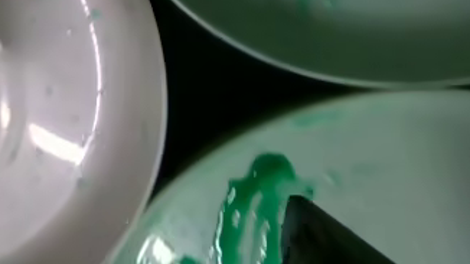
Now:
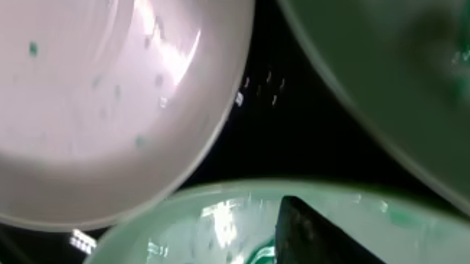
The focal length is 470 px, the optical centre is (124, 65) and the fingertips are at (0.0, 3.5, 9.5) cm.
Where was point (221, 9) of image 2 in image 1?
[105, 26]
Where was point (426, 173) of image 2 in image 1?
[318, 75]
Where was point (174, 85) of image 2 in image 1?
[94, 114]
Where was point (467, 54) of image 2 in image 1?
out of view
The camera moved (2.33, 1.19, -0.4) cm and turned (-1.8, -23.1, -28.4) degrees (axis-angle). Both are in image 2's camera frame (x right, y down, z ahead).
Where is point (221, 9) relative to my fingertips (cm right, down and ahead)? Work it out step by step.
Match in image 1: (105, 26)
Lens distortion: small
With the camera's turn undone = (105, 26) rotated by (1.8, 23.1, 28.4) degrees = (322, 52)
Parallax in x = 322 − 221 = 101 px
Pixels from centre = 322 − 124 = 198 px
Depth = (focal length × move right − pixels from centre × move ahead) / parallax = (470 × 2.33 − 198 × (-0.4)) / 101 = (1095.1 − (-79.2)) / 101 = 1174.3 / 101 = 11.6 cm
Right of the camera = (x − centre x) × depth / focal length = (221 − 124) × 11.6 / 470 = 2.4 cm
Down from the camera = (y − centre y) × depth / focal length = (9 − 65) × 11.6 / 470 = -1.4 cm
Offset = (right, down, depth) − fingertips = (2.4, -1.4, 11.6) − (0.0, 3.5, 9.5) = (2.4, -4.9, 2.1) cm
If I closed now, would that point be between the fingertips? no
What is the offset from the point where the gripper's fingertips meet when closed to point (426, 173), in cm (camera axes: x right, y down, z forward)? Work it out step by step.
Match in image 1: (318, 75)
Lens distortion: small
With the camera's turn undone = (318, 75) rotated by (1.8, 23.1, 28.4) degrees = (554, 235)
Parallax in x = 554 − 426 = 128 px
Pixels from centre = 554 − 124 = 430 px
Depth = (focal length × move right − pixels from centre × move ahead) / parallax = (470 × 2.33 − 430 × (-0.4)) / 128 = (1095.1 − (-172)) / 128 = 1267.1 / 128 = 9.9 cm
Right of the camera = (x − centre x) × depth / focal length = (426 − 124) × 9.9 / 470 = 6.4 cm
Down from the camera = (y − centre y) × depth / focal length = (173 − 65) × 9.9 / 470 = 2.3 cm
Offset = (right, down, depth) − fingertips = (6.4, 2.3, 9.9) − (0.0, 3.5, 9.5) = (6.4, -1.2, 0.4) cm
If I closed now, would that point be between the fingertips? no
